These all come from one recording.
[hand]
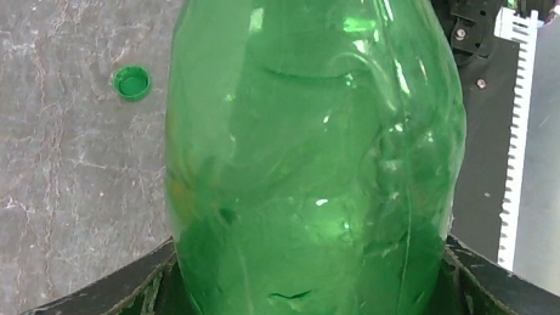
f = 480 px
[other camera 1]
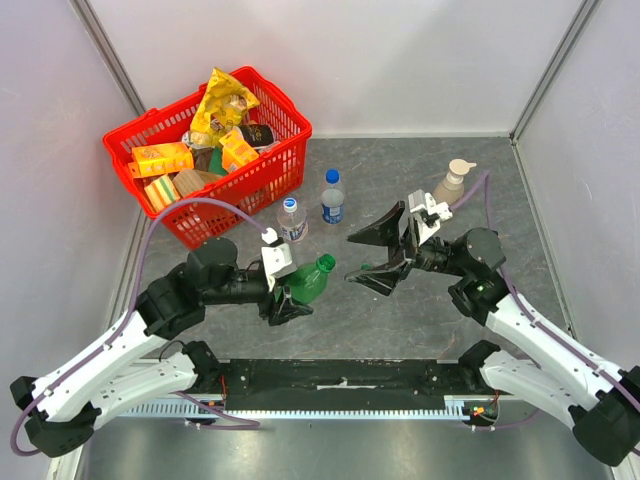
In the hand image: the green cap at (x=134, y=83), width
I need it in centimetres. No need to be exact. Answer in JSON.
{"result_cm": 3}

